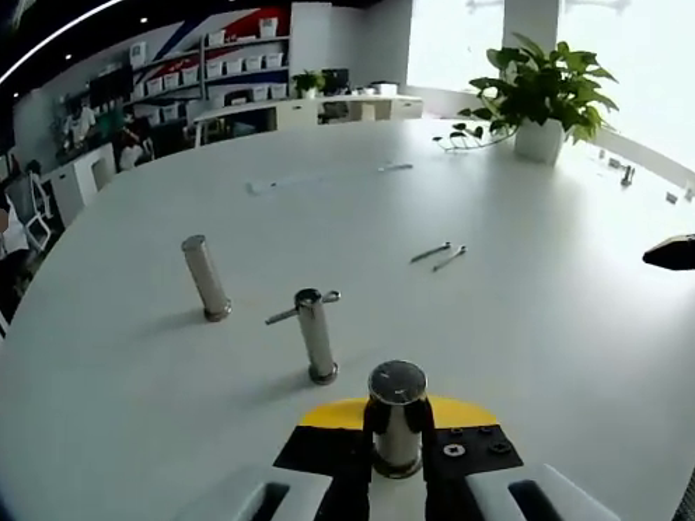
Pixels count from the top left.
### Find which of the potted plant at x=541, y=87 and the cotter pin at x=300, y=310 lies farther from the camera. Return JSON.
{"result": "potted plant"}

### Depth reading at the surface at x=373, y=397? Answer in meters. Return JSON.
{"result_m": 0.093}

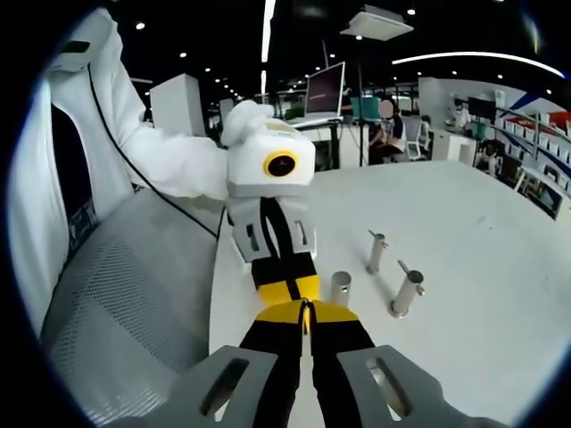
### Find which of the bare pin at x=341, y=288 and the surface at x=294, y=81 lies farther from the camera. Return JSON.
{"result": "surface at x=294, y=81"}

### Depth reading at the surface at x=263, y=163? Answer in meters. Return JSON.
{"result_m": 0.138}

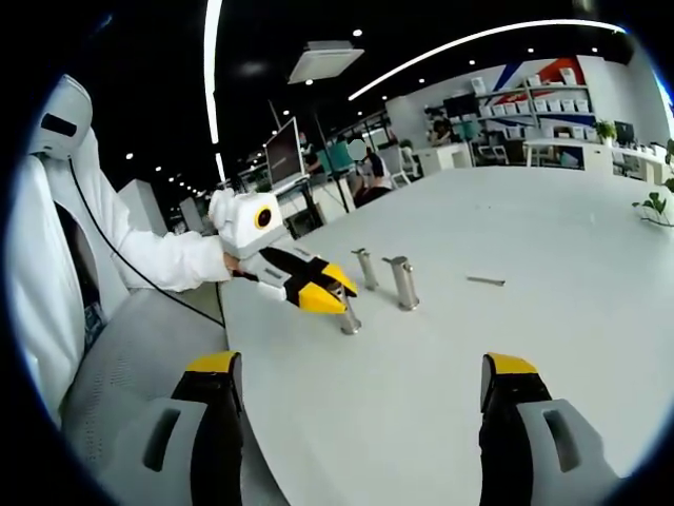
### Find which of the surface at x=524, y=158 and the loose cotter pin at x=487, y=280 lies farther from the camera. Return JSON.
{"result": "surface at x=524, y=158"}

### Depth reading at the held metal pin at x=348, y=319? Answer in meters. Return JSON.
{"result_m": 0.246}

